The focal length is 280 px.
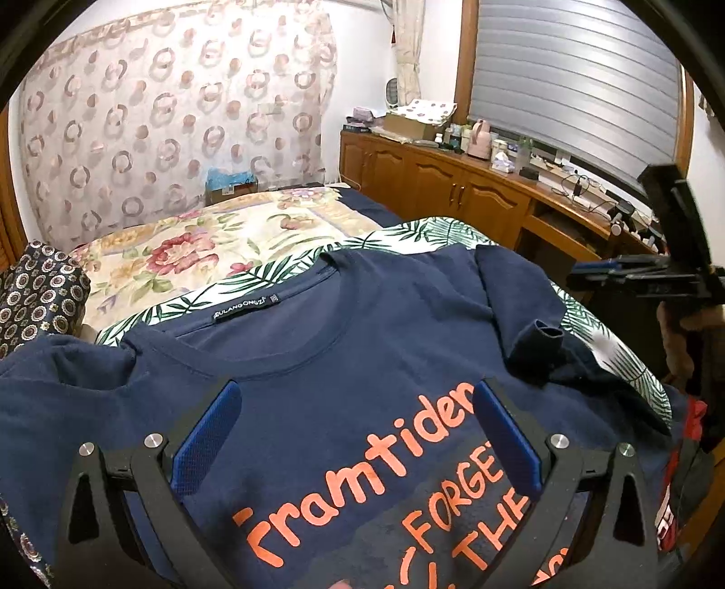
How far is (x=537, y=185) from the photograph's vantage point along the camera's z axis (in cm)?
106.9

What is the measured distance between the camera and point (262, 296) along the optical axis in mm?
239

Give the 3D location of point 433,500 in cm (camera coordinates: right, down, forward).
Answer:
(4.3, 10.9, 12.4)

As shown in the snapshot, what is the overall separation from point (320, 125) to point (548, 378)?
2.031m

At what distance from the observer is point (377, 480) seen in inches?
5.22

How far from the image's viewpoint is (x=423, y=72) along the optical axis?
1.426m

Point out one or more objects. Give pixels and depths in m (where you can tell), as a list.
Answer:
- leaf-print cloth [408,236]: 0.358 m
- patterned pillow [41,290]
- wooden cabinet [435,181]: 1.353 m
- bed [218,236]: 0.876 m
- navy T-shirt [363,326]: 0.221 m

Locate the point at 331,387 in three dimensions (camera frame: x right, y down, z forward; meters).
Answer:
(-0.017, 0.054, 0.178)

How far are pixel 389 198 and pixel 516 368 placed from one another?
167.8 centimetres

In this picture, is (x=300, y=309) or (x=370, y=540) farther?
(x=300, y=309)

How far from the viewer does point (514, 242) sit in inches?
43.81

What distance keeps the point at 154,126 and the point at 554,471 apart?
1949mm

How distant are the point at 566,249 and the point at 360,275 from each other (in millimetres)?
1098

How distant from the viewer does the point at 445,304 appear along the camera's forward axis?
0.248 m

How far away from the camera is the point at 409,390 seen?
17.9cm

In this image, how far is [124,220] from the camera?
1.257 meters

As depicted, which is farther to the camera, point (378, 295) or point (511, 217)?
point (511, 217)

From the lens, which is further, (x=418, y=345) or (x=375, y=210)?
(x=375, y=210)
